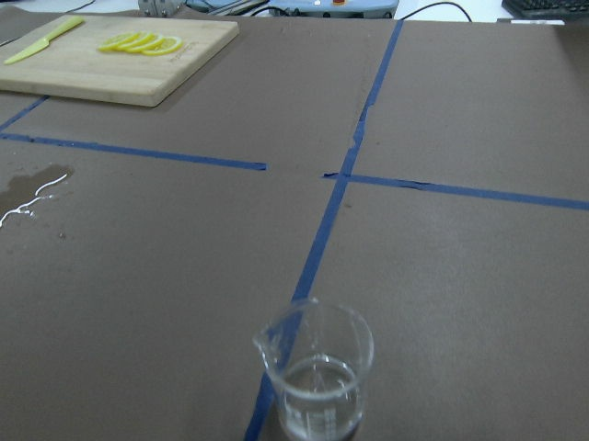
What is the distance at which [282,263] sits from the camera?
30.4cm

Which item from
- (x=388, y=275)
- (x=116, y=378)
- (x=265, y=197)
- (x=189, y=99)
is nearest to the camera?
(x=116, y=378)

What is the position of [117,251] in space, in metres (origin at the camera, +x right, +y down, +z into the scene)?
(-0.135, 0.024, 0.323)

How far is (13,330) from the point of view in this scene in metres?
0.277

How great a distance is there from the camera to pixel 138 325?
0.273 m

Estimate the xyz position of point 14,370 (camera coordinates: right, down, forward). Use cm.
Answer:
(-16.9, 9.1, 25.5)

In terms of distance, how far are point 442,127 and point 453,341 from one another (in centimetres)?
24.0

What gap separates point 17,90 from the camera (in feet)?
1.776

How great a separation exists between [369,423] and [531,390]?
0.291 feet

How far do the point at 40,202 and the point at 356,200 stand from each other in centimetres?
27.5

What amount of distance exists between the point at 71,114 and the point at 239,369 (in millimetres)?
394

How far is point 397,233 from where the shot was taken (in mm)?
317

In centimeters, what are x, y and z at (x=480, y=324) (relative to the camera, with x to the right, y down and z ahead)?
(11.2, 6.4, 25.7)

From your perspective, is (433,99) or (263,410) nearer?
(263,410)

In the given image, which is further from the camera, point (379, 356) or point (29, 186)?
point (29, 186)

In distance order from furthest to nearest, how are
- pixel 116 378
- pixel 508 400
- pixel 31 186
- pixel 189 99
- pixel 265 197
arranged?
pixel 189 99, pixel 31 186, pixel 265 197, pixel 116 378, pixel 508 400

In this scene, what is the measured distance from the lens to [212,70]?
555mm

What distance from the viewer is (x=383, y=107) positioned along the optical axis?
0.454 meters

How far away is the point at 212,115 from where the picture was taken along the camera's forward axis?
18.41 inches

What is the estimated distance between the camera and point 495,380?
231mm

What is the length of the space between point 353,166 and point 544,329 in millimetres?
196

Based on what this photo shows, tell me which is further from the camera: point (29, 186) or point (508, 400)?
point (29, 186)

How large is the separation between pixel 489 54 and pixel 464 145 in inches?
8.48
